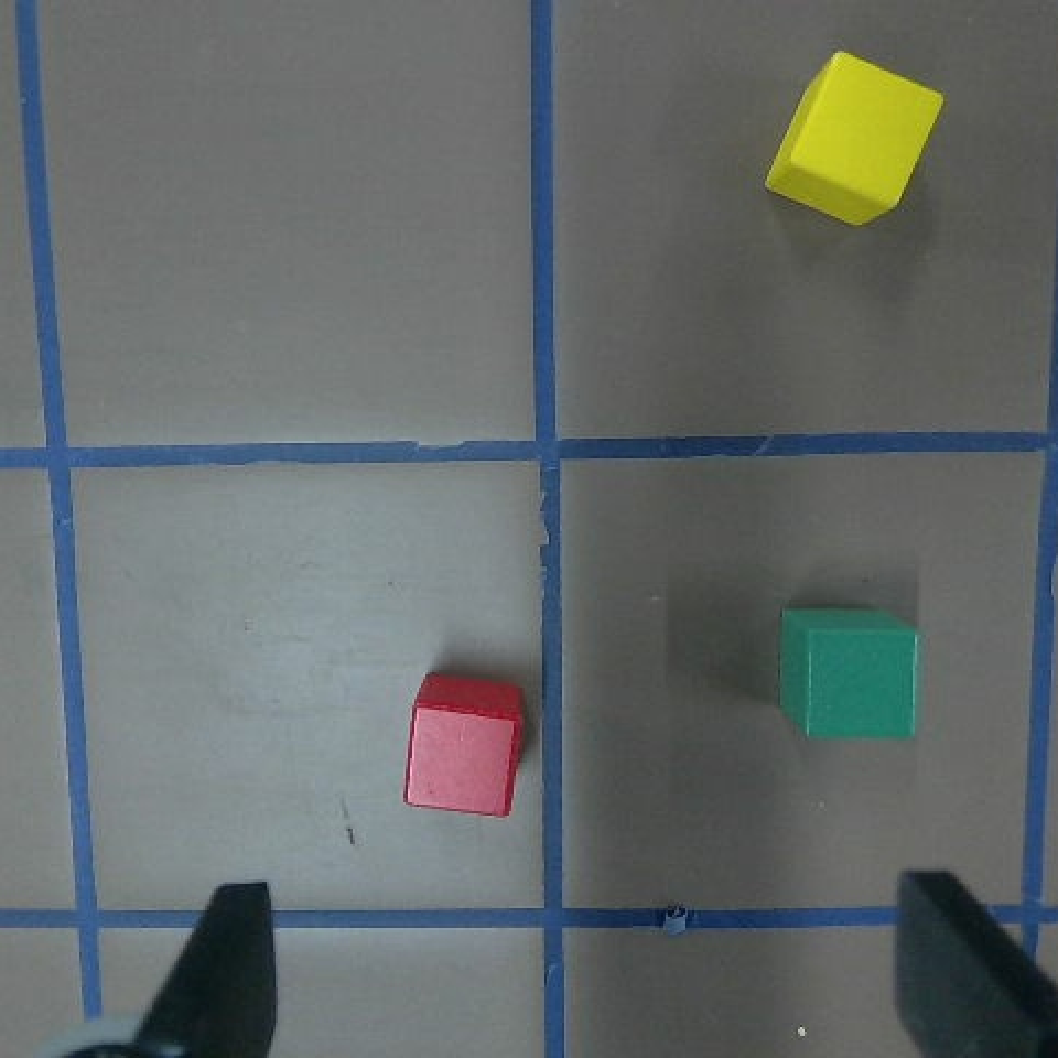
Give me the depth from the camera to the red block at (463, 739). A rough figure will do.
46 cm
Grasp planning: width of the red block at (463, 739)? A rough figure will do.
5 cm
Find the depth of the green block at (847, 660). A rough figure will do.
45 cm
